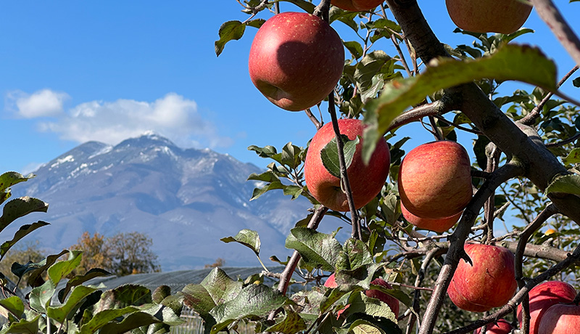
How much is the distance from the spot at (415, 165) to the apple leaf at pixel (455, 76)? about 34.8 cm
How much is the distance from the spot at (409, 171) to the ripe red apple at pixel (296, 60)? about 14.8 cm
How much is the distance from the spot at (284, 25) to the spot at (415, 192)? about 19.0 cm
Quick one: depth of the apple leaf at pixel (455, 76)? about 36.6 cm
